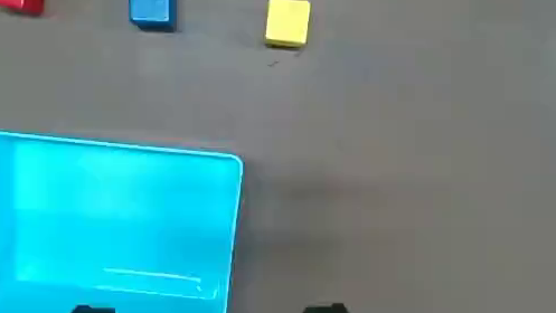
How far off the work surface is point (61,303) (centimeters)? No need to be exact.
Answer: 4
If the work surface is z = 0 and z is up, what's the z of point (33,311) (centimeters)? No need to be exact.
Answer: 6
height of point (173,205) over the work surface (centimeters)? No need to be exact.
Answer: 0
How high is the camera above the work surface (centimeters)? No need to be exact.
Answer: 59
